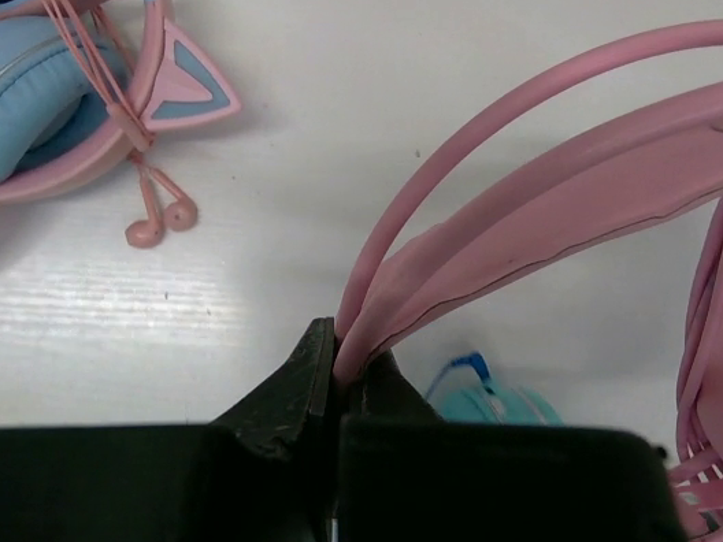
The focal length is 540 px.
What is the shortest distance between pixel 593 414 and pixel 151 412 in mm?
269

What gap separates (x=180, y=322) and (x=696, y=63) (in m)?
0.366

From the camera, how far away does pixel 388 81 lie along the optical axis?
1.041ft

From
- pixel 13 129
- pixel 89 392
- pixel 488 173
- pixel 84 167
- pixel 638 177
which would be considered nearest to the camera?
pixel 638 177

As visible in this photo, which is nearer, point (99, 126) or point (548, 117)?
point (99, 126)

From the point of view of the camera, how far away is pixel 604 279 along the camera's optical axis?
341mm

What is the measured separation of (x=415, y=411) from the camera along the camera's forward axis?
8.5 cm

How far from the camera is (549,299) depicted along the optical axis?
33.5 cm

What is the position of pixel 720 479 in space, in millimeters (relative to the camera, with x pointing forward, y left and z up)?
(180, -124, -72)

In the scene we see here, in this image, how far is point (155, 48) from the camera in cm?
24.4

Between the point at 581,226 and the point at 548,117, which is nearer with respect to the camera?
the point at 581,226

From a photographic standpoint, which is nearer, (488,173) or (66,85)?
(66,85)

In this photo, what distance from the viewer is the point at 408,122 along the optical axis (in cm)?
32.0

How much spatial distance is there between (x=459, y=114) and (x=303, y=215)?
0.113 meters

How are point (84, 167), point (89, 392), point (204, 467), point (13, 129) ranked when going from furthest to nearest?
1. point (89, 392)
2. point (84, 167)
3. point (13, 129)
4. point (204, 467)

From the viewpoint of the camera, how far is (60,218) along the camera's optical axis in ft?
0.952

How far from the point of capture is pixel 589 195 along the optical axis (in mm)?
97

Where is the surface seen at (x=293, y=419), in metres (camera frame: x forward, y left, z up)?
(0.082, 0.010, -0.023)

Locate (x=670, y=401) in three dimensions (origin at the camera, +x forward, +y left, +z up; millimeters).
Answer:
(349, -205, -87)

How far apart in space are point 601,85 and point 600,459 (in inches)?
14.21

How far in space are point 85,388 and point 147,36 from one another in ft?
0.606

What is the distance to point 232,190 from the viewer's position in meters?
0.304

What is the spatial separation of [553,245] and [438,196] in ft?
0.745
